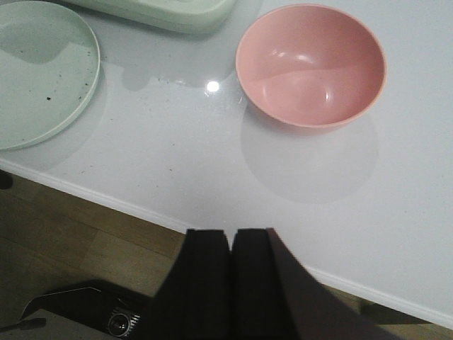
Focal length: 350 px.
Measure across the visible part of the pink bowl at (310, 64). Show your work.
True size: about 13.8 cm
Edges: (236, 65), (384, 65)
Size in the image = 384 - 236 = 148 px
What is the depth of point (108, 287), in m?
1.055
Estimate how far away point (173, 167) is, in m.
0.346
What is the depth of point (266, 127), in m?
0.363
